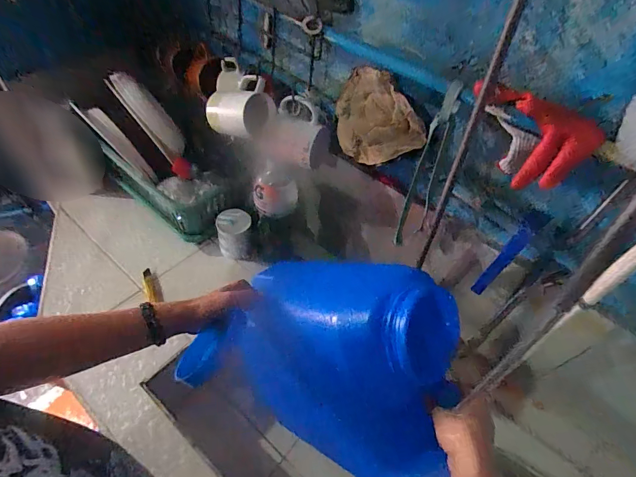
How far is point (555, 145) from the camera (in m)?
0.42
